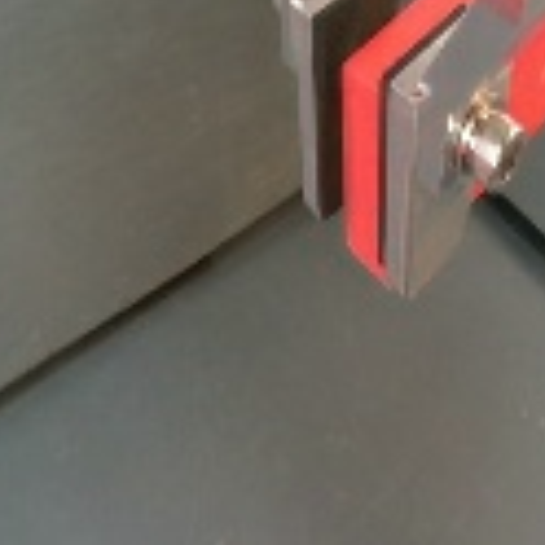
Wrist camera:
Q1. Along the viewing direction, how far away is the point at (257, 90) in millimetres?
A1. 309

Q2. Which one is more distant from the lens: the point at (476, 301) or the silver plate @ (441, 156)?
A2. point at (476, 301)

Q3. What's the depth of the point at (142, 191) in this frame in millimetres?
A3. 288

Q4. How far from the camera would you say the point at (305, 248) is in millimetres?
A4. 309

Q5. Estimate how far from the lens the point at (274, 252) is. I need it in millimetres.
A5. 308

